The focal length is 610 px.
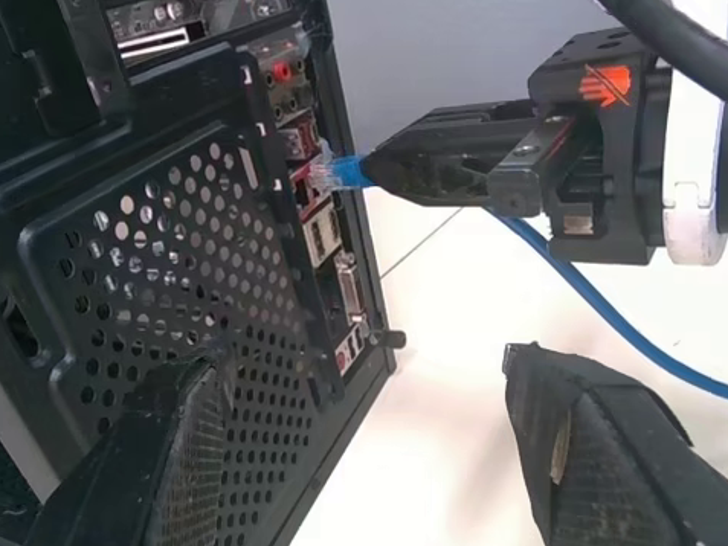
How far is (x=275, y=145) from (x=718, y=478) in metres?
0.190

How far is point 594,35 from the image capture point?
171 millimetres

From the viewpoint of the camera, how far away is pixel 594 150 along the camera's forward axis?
0.540 ft

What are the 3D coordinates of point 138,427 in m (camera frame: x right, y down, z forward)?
(-0.027, 0.019, 0.071)

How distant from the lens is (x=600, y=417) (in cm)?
7.2

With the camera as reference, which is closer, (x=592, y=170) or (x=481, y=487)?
(x=592, y=170)

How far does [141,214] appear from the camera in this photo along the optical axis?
171mm

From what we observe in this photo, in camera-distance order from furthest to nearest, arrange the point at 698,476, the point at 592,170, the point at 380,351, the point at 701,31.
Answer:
the point at 380,351, the point at 592,170, the point at 701,31, the point at 698,476

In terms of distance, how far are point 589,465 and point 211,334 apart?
0.149 meters

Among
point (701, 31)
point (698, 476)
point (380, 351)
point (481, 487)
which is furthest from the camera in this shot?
point (380, 351)

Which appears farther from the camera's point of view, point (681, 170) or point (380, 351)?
point (380, 351)

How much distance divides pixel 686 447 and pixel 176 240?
15.1cm

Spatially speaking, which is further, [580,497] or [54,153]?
[54,153]

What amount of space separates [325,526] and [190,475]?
0.196 meters

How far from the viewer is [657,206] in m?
0.155

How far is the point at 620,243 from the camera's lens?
0.166 meters

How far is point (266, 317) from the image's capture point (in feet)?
0.752

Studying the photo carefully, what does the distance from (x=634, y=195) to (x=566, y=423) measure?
0.314ft

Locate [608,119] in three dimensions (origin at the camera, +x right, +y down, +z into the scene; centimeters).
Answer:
(5.9, -3.7, 15.4)

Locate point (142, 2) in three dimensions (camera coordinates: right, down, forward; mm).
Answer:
(-63, -77, 172)

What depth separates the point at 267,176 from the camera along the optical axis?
0.226 meters

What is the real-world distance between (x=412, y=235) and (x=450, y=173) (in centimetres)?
29.7

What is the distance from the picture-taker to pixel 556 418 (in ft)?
0.272
